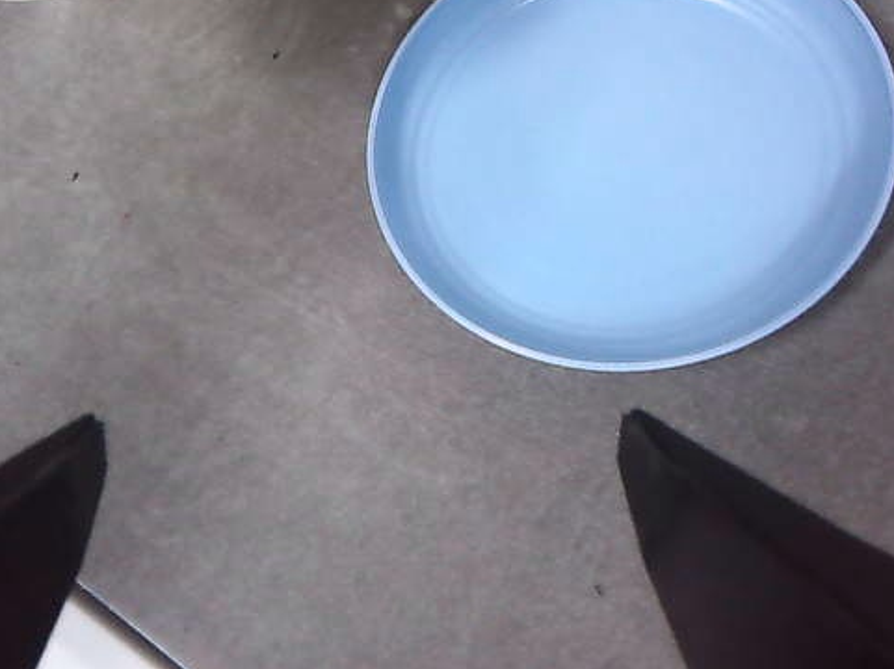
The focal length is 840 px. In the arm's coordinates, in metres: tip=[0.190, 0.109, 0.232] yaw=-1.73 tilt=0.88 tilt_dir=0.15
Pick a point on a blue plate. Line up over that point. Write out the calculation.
Blue plate: pixel (634, 134)
Spot straight below the gripper: (560, 567)
Error right in the image ≈ 0.048 m
Error up in the image ≈ 0.165 m
Image right, in the arm's axes = (cos(yaw), sin(yaw)) = (cos(-1.73), sin(-1.73)) = (-0.159, -0.987)
Image up, in the arm's axes = (-sin(yaw), cos(yaw)) = (0.987, -0.159)
Move = error right × image right + error up × image up = 0.048 × (-0.159, -0.987) + 0.165 × (0.987, -0.159) = (0.155, -0.074) m
Goal = tip + move = (0.190, 0.109) + (0.155, -0.074) = (0.345, 0.035) m
Distance to move = √(0.155² + (-0.074)²) = 0.172 m
Lined up already (within 0.02 m)? 0.172 ≥ 0.02, so no
